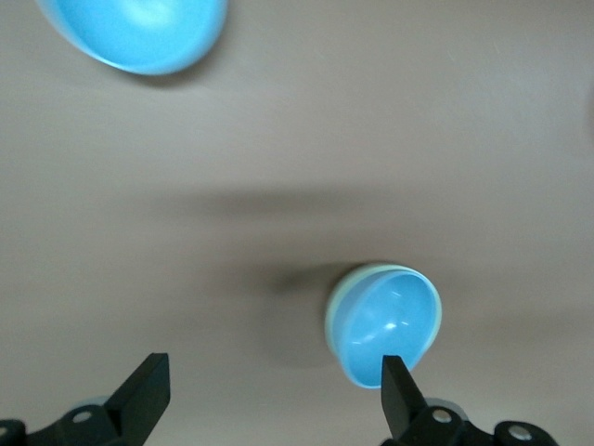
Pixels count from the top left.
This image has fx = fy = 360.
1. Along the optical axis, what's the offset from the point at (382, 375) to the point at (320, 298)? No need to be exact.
30 cm
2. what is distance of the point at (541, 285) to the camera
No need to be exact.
51 cm
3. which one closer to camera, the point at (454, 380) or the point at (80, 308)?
The point at (80, 308)
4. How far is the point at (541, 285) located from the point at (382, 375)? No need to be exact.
48 cm
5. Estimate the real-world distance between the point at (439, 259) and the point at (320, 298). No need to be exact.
16 cm
